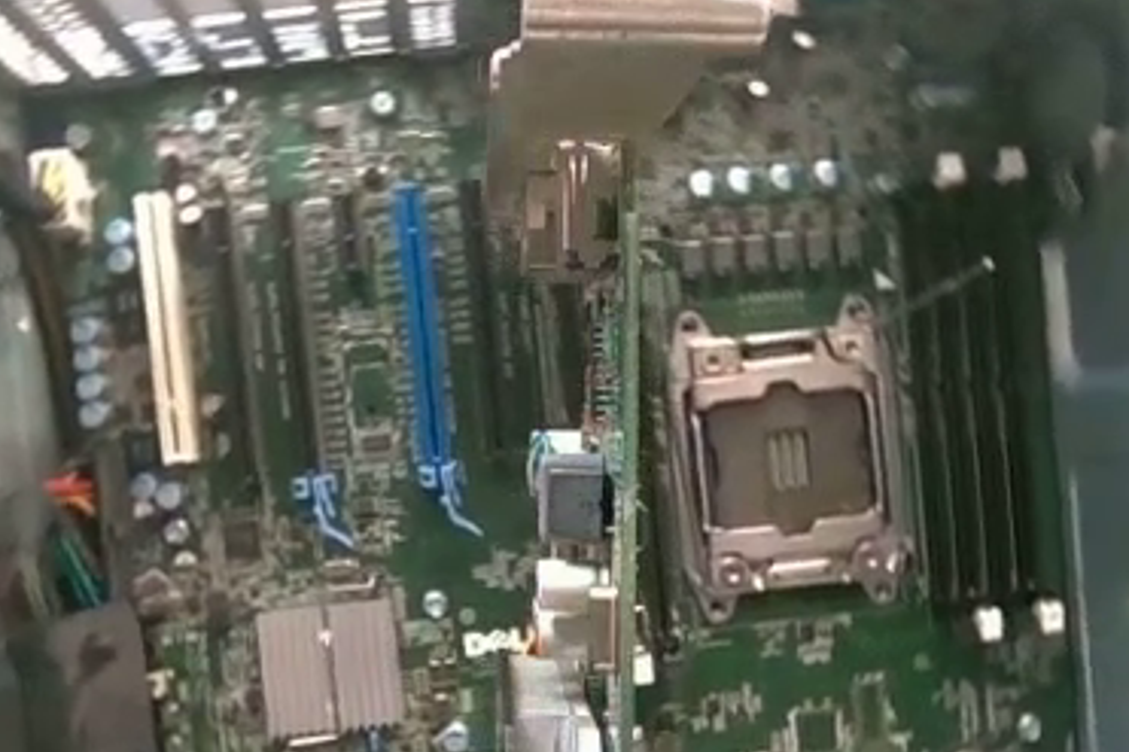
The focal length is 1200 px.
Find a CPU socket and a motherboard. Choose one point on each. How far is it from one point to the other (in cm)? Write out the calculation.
CPU socket: pixel (786, 464), depth: about 39.7 cm
Motherboard: pixel (354, 424), depth: about 39.5 cm
Gap across the image: about 14.3 cm
Depth gap = 39.7 - 39.5 = 0.2 cm
Distance = sqrt(gap across the image^2 + depth gap^2) = sqrt(14.3^2 + 0.2^2) = 14.3 cm
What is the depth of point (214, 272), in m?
0.390
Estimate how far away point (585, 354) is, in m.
0.387
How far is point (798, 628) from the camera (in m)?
0.401
